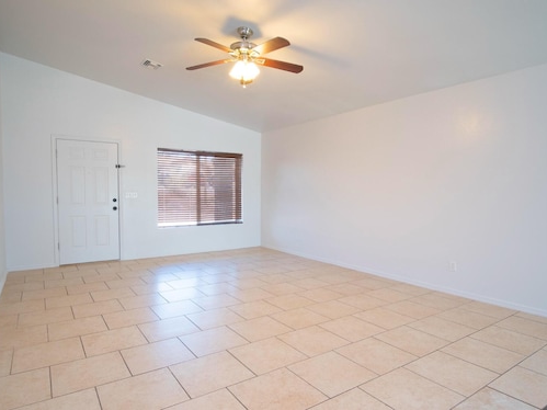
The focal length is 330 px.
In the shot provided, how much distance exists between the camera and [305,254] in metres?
6.06

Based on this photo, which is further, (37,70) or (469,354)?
(37,70)

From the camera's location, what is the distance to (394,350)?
2.64 metres

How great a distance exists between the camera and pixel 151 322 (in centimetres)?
298

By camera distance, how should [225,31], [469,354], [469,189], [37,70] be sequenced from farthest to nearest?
1. [37,70]
2. [469,189]
3. [225,31]
4. [469,354]

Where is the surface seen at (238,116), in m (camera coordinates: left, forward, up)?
(0.66, 5.99, 1.63)

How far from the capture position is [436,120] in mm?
4102

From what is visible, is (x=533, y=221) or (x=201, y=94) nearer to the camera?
(x=533, y=221)

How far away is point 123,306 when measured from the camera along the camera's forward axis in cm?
336

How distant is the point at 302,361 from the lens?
2.41m

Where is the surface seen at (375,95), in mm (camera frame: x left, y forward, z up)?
(-1334, 4429, 1445)

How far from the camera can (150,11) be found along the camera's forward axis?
2.97 meters

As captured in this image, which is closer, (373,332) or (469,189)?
(373,332)

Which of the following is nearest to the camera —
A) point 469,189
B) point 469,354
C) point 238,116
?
point 469,354

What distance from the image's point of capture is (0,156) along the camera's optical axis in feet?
13.8

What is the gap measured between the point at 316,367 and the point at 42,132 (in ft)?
16.4

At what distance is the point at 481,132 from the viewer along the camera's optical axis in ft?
12.2

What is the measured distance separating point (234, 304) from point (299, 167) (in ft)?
10.7

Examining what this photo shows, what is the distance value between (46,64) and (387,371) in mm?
5716

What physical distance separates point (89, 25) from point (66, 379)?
10.9 feet

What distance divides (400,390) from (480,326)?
1.53 metres

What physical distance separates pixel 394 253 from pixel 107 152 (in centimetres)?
470

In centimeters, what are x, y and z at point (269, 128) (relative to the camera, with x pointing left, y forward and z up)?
(11, 663, 154)
